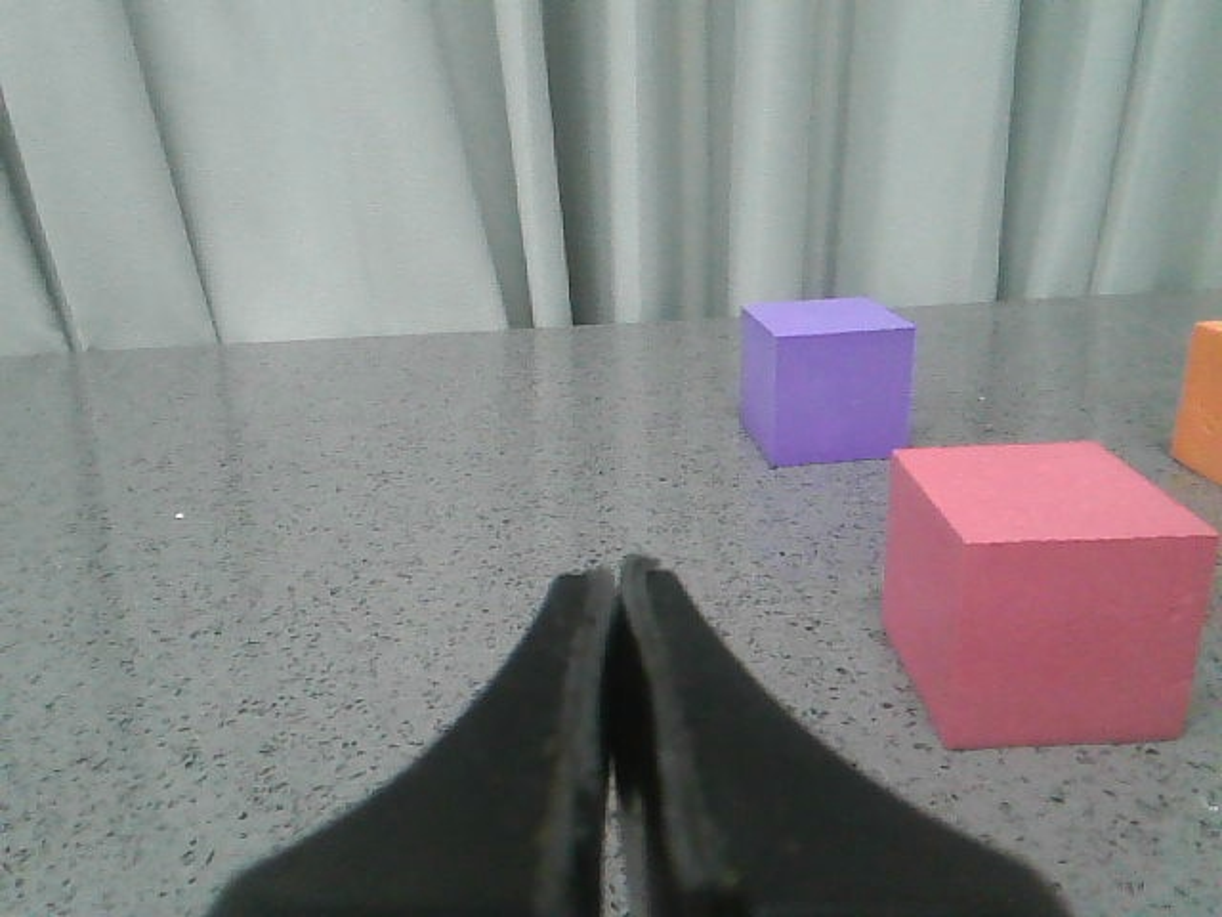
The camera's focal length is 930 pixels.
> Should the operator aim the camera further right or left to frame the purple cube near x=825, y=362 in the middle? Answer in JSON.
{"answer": "right"}
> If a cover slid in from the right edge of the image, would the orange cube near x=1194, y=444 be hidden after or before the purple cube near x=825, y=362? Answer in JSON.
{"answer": "before"}
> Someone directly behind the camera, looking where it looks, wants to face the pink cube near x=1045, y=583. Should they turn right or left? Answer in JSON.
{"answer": "right"}
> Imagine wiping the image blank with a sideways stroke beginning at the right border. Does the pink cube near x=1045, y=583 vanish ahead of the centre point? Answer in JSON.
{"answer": "yes"}
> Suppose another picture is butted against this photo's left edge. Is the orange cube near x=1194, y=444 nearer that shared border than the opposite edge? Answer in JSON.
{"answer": "no"}
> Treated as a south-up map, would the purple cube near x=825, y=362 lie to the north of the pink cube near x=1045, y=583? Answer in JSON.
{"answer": "no"}
